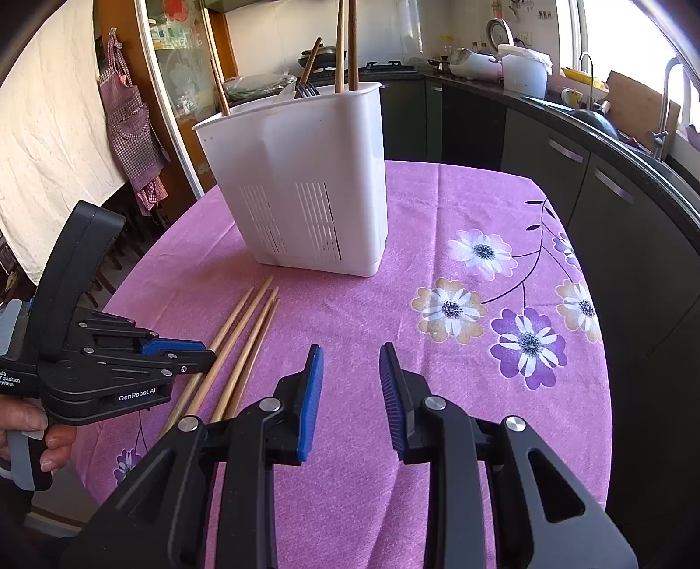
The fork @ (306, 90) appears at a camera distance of 165 millimeters.
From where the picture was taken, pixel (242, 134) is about 154 millimeters away.
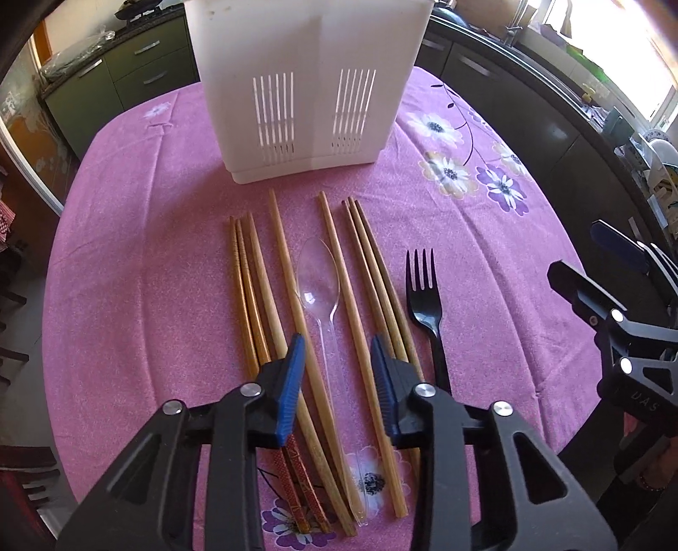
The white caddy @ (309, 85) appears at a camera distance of 126 millimeters.
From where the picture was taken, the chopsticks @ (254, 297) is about 158 millimeters away.
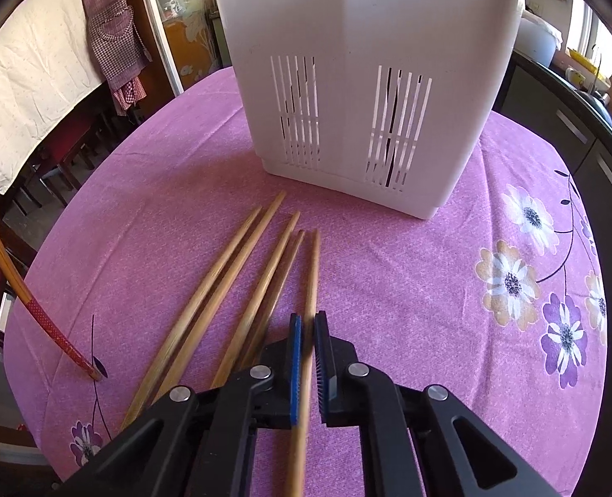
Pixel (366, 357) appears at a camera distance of 116 millimeters.
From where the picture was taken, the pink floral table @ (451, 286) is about 132 millimeters away.
